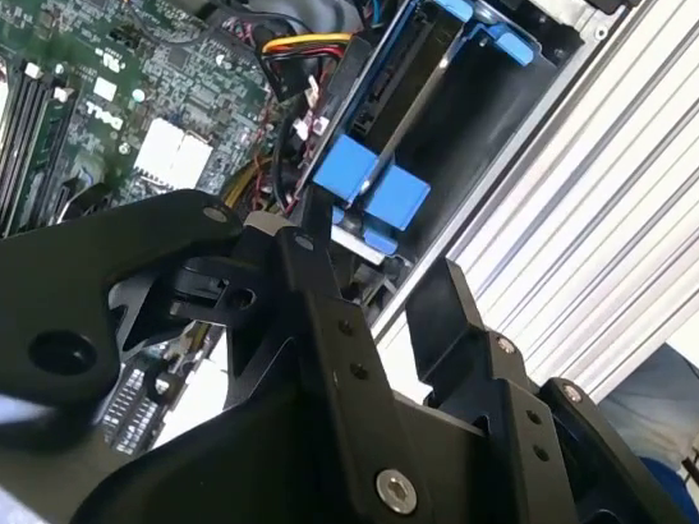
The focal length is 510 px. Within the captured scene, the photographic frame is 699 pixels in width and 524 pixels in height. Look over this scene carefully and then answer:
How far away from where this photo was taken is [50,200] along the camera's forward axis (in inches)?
15.36

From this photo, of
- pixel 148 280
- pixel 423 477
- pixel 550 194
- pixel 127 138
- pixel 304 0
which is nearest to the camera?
pixel 423 477

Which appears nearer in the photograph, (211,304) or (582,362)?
(211,304)

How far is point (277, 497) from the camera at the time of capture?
6.5cm

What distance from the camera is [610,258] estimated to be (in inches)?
16.46

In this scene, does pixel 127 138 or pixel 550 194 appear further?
pixel 550 194

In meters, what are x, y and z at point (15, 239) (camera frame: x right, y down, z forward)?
(-0.050, -0.003, 0.076)

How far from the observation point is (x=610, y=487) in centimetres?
9.2

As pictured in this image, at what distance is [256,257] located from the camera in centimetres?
10.7

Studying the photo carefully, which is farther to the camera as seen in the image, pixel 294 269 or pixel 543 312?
pixel 543 312

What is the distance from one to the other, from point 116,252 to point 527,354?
0.442 meters

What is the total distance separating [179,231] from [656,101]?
386 millimetres

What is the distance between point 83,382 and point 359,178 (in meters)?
0.186

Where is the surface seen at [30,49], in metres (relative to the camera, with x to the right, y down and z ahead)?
(-0.217, -0.144, 0.347)

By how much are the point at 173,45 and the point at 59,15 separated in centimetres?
7.5

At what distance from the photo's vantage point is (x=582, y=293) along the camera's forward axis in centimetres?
43.5

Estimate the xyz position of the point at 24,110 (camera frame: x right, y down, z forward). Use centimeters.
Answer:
(-22.9, -10.7, 36.0)

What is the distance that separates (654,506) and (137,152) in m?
0.378

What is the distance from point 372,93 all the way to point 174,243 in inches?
6.08

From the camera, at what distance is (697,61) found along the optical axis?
34.9cm

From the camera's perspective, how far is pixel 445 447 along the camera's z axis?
8.4 centimetres

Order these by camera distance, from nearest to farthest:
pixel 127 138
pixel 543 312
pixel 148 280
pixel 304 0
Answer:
1. pixel 148 280
2. pixel 304 0
3. pixel 127 138
4. pixel 543 312

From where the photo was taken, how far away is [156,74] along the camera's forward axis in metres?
0.350
